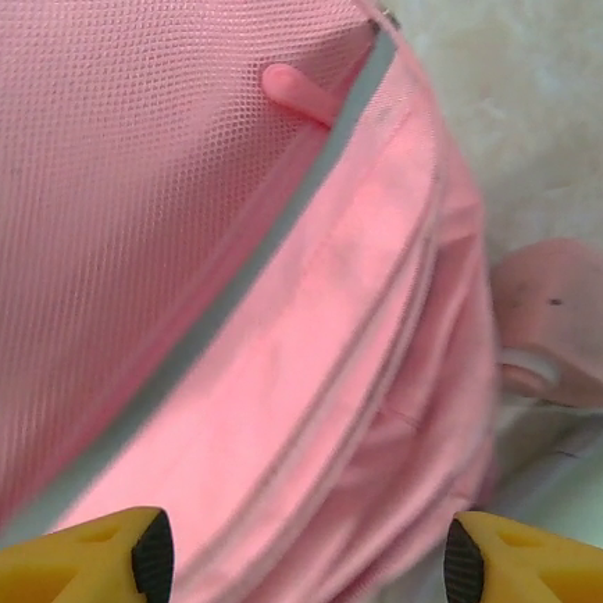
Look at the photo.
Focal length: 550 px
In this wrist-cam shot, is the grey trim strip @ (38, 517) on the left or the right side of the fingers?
Left.
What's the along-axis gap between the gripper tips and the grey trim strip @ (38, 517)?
Roughly 2.8 centimetres.
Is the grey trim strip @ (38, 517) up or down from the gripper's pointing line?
Down.
